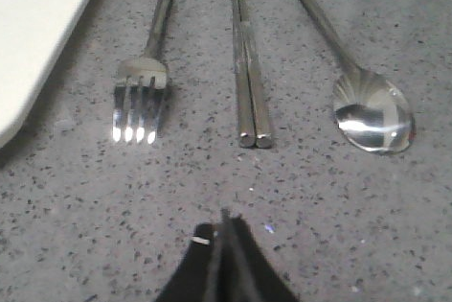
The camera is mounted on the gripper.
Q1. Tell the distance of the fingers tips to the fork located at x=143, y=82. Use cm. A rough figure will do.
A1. About 12 centimeters.

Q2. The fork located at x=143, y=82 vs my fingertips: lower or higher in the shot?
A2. In the shot, the fork located at x=143, y=82 appears higher than the fingertips.

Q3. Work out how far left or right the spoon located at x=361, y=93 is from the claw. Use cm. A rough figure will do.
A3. Should be 7 centimeters right.

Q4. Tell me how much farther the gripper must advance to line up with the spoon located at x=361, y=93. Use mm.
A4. The spoon located at x=361, y=93: 127 millimeters.

